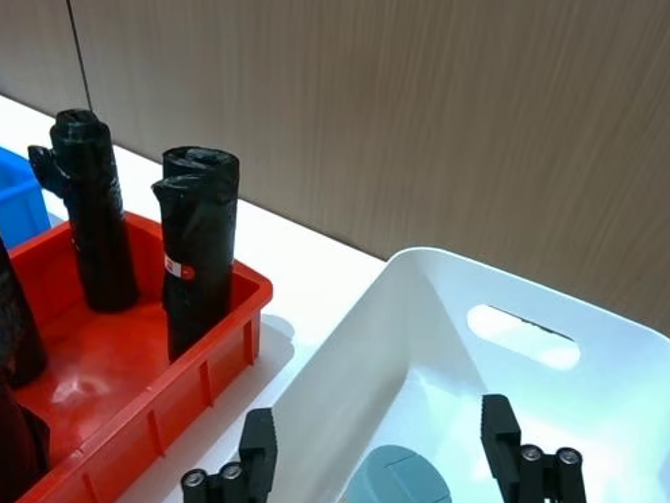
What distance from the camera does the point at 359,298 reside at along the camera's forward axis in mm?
317

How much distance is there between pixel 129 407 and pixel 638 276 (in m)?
0.374

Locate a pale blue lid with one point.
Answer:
[395, 492]

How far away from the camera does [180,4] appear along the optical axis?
1.685 feet

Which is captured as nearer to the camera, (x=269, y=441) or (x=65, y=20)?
(x=269, y=441)

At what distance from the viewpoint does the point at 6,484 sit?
29.3 centimetres

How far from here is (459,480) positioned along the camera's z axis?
35.3cm

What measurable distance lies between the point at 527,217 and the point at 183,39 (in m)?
0.373

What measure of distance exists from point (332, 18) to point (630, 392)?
358 millimetres

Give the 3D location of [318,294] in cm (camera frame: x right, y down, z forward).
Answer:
(-1.5, 3.9, 49.3)

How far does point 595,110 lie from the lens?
0.363 meters

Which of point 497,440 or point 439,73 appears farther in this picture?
point 439,73

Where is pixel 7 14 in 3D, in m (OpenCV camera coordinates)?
(-0.391, -0.284, 0.655)

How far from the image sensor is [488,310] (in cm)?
48.8

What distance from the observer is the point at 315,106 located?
49.0 cm

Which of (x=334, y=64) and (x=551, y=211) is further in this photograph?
(x=334, y=64)

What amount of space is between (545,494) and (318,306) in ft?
1.161

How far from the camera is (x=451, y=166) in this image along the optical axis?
0.447 metres
